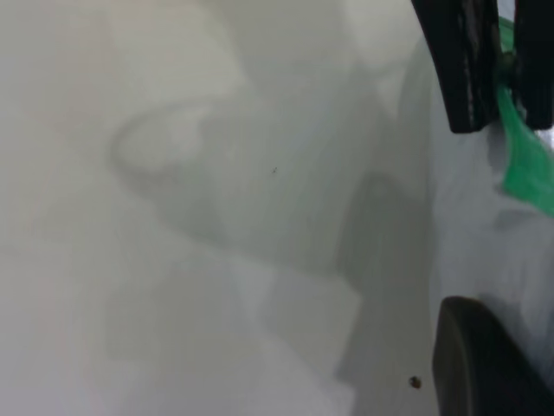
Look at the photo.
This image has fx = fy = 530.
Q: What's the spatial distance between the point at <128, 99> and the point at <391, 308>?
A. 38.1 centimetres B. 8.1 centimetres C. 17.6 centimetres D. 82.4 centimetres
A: C
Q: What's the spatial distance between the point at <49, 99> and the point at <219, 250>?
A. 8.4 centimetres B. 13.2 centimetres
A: B
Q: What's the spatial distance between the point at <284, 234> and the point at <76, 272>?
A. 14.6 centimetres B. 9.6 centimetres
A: B
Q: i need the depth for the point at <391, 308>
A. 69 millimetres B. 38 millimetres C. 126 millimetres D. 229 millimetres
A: D
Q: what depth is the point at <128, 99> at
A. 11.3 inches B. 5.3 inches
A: A
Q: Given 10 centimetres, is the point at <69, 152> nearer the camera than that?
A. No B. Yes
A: A
